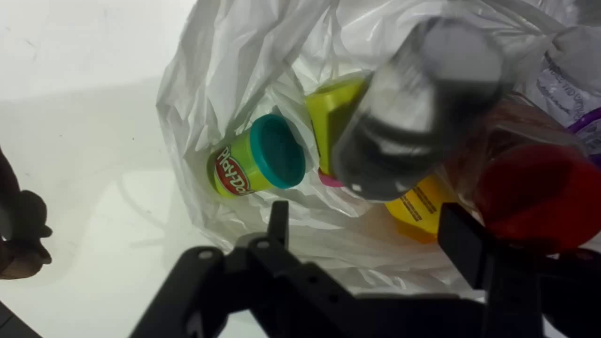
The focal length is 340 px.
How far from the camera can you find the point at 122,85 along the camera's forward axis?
25.6cm

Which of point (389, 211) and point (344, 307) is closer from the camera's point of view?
point (344, 307)

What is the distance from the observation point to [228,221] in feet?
0.80

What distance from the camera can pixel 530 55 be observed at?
0.19 m

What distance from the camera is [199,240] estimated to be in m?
0.33

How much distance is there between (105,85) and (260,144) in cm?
14.2

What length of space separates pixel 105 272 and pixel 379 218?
31.2 cm

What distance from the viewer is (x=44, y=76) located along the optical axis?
0.26 meters

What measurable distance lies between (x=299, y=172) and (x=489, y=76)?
132mm

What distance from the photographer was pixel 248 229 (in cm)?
24.8

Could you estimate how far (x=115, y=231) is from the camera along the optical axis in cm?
33.9

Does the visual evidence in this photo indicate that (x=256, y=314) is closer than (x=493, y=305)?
No

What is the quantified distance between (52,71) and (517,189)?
309 mm

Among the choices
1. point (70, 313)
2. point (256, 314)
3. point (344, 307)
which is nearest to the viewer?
point (344, 307)

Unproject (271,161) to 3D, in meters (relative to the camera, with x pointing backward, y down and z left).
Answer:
(-0.209, -0.006, 0.019)

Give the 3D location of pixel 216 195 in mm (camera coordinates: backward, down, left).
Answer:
(-236, 17, 59)

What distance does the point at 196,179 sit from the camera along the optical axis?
21.8 cm

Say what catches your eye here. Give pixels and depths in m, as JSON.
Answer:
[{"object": "teal-lidded tub", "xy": [256, 159], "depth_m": 0.207}]
